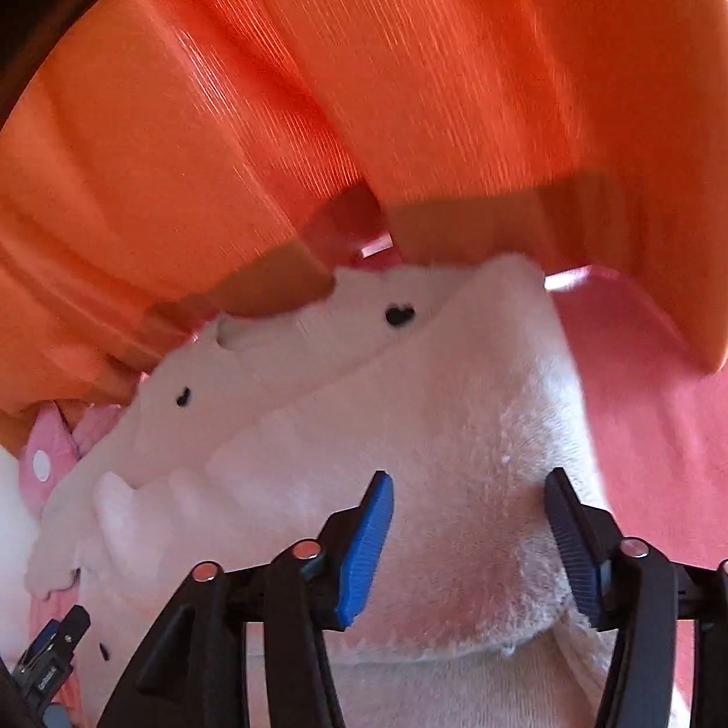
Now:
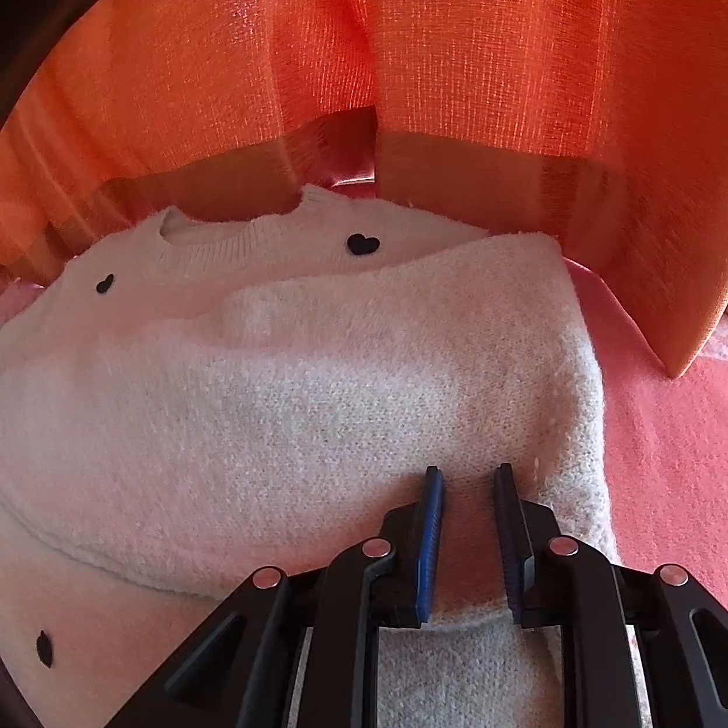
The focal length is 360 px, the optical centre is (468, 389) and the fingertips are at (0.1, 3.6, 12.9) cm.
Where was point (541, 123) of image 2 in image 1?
[522, 156]
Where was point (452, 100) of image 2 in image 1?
[431, 161]
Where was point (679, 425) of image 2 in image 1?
[723, 421]
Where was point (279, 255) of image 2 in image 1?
[329, 342]
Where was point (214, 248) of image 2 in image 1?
[270, 346]
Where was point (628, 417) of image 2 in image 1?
[670, 426]
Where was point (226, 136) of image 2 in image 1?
[244, 249]
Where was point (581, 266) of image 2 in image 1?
[610, 274]
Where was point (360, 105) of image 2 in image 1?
[356, 180]
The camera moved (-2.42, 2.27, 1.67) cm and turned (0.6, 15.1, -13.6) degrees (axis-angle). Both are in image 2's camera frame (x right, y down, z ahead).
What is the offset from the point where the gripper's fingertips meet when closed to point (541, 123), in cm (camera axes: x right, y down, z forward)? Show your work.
Match in image 1: (522, 156)
Lens distortion: large, but it has little effect on this depth
Without the rotation = (522, 156) rotated by (-0.6, -15.1, 13.6) degrees = (479, 174)
Disparity in x = 479 - 541 = -62 px
Pixels from centre = 479 - 468 = 11 px
Depth = (focal length * move right - pixels from centre * move ahead) / disparity = (360 * (-2.42) - 11 * 1.67) / (-62) = (-871.2 - 18.37) / (-62) = -889.57 / (-62) = 14.3 cm
Right of the camera ≈ 3.7 cm
Down from the camera ≈ -13.5 cm
From the fingertips = (right, down, depth) - fingertips = (3.7, -13.5, 14.3) - (0.1, 3.6, 12.9) = (3.6, -17.1, 1.4) cm
Between the fingers? no
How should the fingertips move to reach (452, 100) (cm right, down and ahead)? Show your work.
Match in image 1: (431, 161)
Lens distortion: too large to triangulate
Depth by eye ≈ 13.9 cm
Right of the camera ≈ -0.8 cm
Down from the camera ≈ -14.7 cm
From the fingertips = (right, down, depth) - fingertips = (-0.8, -14.7, 13.9) - (0.1, 3.6, 12.9) = (-0.9, -18.3, 1.0) cm
Between the fingers? no
